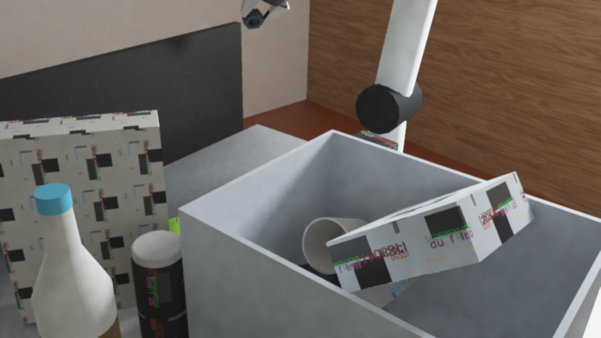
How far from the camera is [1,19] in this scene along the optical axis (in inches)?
99.91

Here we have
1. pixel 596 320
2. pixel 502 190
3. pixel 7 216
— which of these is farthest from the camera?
pixel 596 320

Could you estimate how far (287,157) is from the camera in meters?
0.761

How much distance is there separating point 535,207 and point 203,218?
39.6cm

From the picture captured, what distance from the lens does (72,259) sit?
0.523 meters

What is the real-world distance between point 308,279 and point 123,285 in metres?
0.363

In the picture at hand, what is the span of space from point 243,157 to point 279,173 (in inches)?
19.47

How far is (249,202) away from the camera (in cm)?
72.5

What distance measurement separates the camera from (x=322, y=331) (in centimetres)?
54.8

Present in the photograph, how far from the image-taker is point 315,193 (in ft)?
2.787

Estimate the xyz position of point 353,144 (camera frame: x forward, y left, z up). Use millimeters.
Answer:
(819, -78, 36)

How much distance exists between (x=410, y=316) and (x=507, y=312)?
0.132m

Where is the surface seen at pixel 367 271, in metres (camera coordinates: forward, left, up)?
(0.599, -0.072, -0.110)

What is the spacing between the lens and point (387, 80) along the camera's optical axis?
1.004 m

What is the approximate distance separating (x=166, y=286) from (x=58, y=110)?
1.648 feet

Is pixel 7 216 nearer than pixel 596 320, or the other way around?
pixel 7 216

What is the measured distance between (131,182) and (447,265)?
40.6 centimetres

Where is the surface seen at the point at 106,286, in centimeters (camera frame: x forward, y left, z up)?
(55.3, 19.2, -11.6)

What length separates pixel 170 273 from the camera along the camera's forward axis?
0.682 m

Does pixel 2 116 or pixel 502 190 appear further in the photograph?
pixel 2 116

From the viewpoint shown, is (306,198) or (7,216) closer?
(7,216)

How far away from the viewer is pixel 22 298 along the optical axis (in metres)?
0.750

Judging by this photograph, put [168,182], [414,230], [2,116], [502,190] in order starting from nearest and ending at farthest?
1. [414,230]
2. [502,190]
3. [2,116]
4. [168,182]
